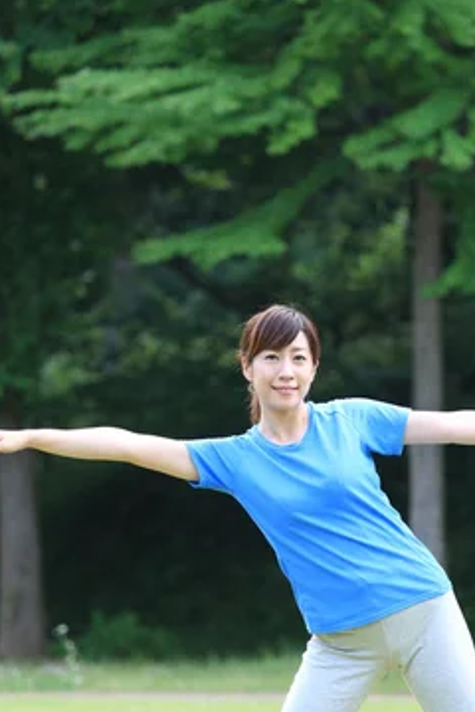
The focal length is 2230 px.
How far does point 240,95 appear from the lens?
18.9m

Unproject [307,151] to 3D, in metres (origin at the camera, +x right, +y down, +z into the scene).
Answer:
(0.68, -1.99, 21.72)

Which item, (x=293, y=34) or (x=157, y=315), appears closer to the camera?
(x=293, y=34)

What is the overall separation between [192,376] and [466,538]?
397 cm

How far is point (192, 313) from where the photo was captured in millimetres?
28549

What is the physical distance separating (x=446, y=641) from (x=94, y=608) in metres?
22.1

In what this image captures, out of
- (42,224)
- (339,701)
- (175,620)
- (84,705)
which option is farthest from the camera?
(175,620)

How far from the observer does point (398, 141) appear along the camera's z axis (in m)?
19.3

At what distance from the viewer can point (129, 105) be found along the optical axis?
1913 cm

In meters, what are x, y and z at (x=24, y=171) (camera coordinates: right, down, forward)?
(-2.26, -1.96, 23.81)

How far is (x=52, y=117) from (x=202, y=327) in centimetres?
876

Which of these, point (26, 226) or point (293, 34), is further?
point (26, 226)

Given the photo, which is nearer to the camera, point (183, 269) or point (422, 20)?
point (422, 20)

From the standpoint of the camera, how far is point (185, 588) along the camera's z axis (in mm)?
28933

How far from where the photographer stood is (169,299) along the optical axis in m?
29.3

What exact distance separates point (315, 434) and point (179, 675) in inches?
553

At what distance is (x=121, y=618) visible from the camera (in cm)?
2499

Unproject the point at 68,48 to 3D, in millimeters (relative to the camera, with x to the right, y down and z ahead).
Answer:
(-1564, -2844, 20765)

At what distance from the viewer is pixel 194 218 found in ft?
89.6

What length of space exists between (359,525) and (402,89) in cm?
1304

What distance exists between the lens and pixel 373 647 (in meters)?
6.51

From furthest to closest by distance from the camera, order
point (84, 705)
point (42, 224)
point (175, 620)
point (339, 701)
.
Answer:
point (175, 620)
point (42, 224)
point (84, 705)
point (339, 701)

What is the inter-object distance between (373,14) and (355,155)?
1302mm
